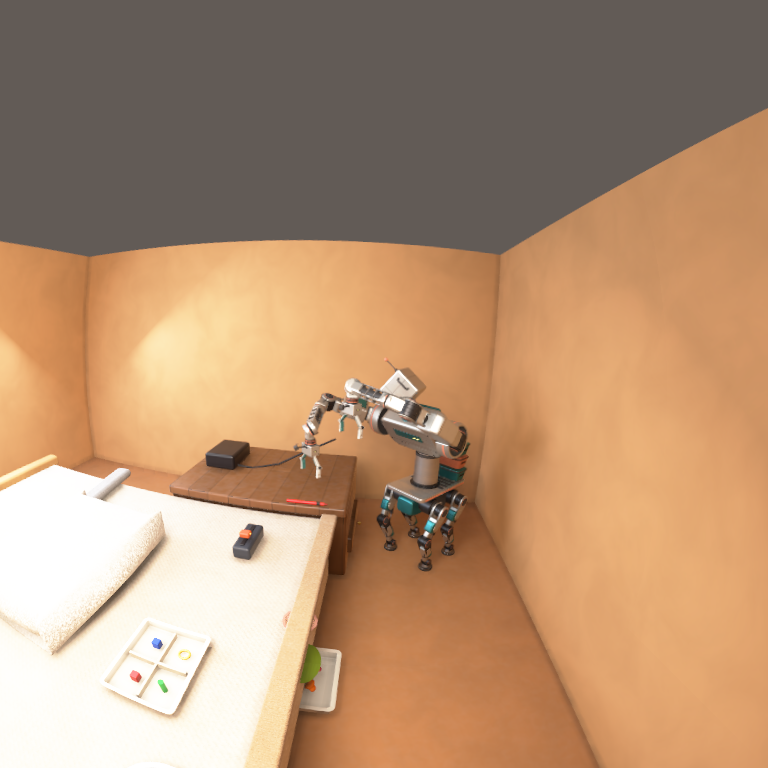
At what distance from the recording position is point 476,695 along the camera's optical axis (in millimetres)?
1153

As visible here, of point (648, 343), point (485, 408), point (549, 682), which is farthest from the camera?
point (485, 408)

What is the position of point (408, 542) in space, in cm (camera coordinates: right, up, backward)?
(18.2, -117.6, -249.3)

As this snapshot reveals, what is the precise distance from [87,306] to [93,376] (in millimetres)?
765

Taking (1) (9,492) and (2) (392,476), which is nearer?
(1) (9,492)

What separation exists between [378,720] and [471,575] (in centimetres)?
123.5

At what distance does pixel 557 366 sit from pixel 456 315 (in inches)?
49.99

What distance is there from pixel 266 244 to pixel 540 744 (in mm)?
3721

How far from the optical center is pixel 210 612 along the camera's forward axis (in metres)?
1.084

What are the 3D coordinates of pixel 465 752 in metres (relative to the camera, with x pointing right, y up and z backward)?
(0.319, -1.441, -0.850)

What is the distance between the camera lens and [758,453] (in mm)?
536

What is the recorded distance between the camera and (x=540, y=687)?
1148 millimetres

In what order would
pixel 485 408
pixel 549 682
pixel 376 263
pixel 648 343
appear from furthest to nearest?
pixel 485 408
pixel 376 263
pixel 549 682
pixel 648 343

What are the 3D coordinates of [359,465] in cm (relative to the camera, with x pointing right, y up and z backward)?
(-21.7, -72.2, -313.1)

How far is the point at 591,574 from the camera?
1214mm

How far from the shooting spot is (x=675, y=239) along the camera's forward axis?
85.8cm

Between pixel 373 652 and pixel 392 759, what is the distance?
2.027 ft

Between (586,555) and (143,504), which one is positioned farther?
(143,504)

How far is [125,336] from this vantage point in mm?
2949

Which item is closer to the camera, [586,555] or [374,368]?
[586,555]

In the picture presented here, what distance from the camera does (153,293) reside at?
2.888m

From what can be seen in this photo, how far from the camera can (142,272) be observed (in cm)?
285.4

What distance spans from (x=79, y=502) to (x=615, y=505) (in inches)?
99.03
